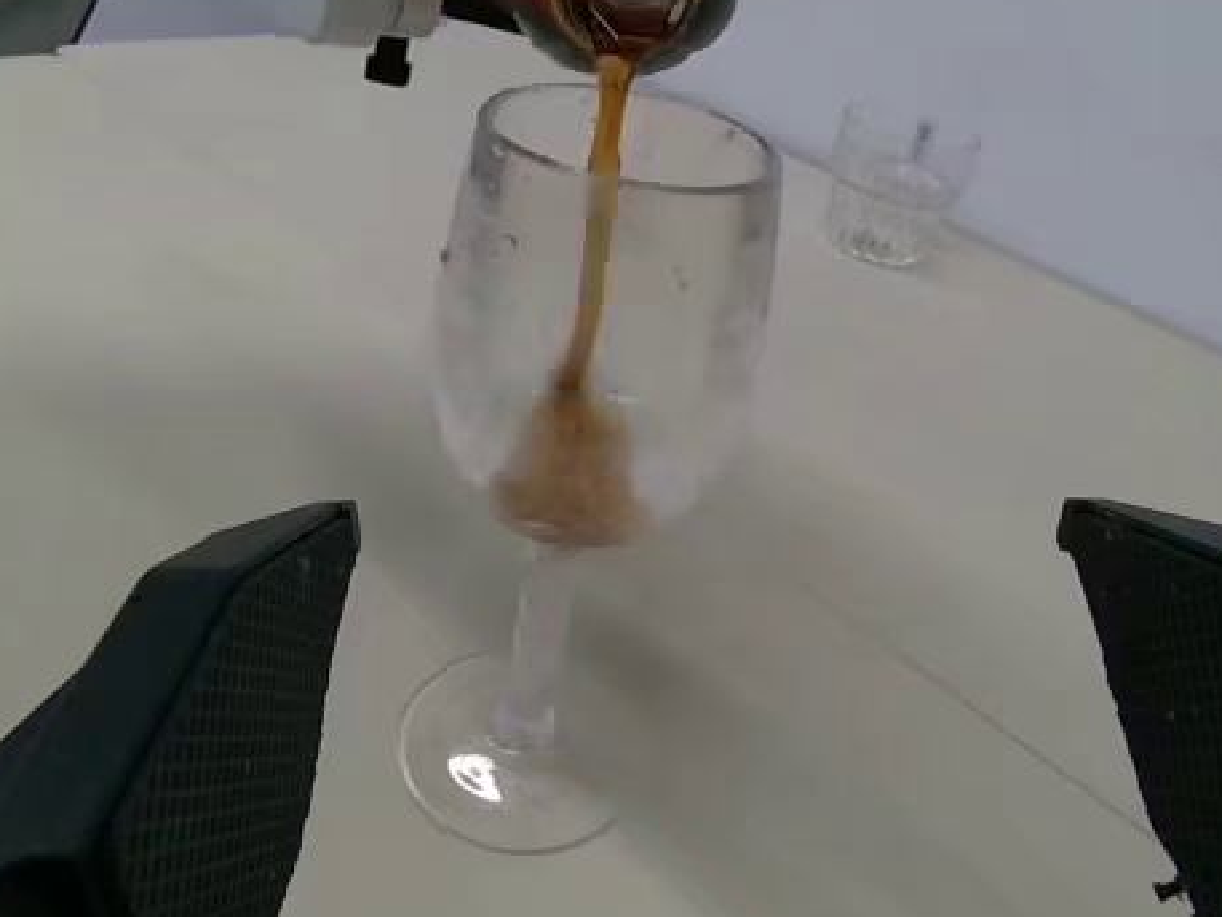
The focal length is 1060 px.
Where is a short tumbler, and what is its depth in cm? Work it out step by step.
Position in the image: (897, 183)
Edge pixels: (832, 176), (957, 204)
Size in the image = √((957 − 832)² + (204 − 176)²) = 128 px
Physical size ≈ 8.2 cm
Depth = focal length × physical size ÷ size in the image = 1060 × 8.2 ÷ 128 = 67.9 cm
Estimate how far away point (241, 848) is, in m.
0.07
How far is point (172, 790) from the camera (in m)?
0.06
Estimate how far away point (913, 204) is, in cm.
65.6
